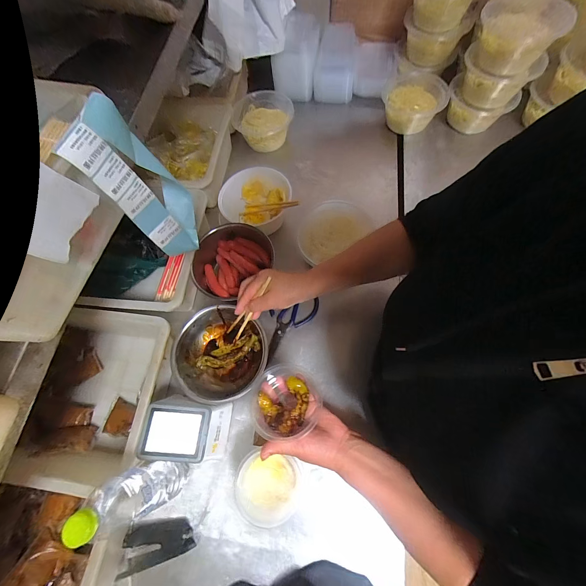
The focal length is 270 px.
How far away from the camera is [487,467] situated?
20.3cm

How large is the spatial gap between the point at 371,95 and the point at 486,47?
0.285 metres

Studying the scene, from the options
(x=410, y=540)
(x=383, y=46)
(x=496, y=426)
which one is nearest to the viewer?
(x=496, y=426)

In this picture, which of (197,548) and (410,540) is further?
(197,548)

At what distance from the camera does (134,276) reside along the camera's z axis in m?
0.593

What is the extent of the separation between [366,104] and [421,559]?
100.8 cm

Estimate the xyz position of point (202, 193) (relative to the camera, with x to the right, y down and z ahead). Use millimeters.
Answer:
(-204, -224, 606)

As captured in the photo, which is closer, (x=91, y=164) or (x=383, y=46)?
(x=91, y=164)

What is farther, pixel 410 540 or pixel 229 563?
pixel 229 563

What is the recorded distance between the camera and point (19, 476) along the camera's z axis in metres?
0.416

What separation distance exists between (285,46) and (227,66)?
0.529ft

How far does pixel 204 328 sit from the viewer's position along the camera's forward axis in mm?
585

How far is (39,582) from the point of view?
40.9 cm

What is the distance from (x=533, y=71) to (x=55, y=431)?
4.064 feet

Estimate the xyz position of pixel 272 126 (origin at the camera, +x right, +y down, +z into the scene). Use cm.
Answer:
(-5.5, -44.1, 71.3)

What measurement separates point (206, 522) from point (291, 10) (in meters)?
1.202

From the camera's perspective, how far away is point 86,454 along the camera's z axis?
48.4 centimetres

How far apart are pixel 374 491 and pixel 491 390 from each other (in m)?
0.226

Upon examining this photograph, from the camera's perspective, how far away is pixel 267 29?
2.233ft

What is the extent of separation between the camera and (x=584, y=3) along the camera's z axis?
20.16 inches

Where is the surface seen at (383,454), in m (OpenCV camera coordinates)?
(0.122, 0.217, 0.363)

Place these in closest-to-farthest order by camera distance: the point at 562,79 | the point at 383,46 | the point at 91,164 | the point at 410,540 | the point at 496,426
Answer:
the point at 496,426
the point at 91,164
the point at 410,540
the point at 562,79
the point at 383,46

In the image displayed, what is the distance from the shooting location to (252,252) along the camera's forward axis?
61.6cm
